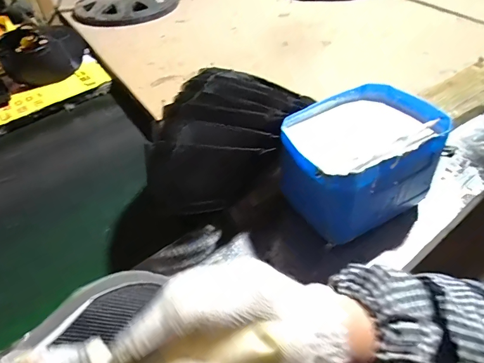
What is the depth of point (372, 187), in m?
0.419
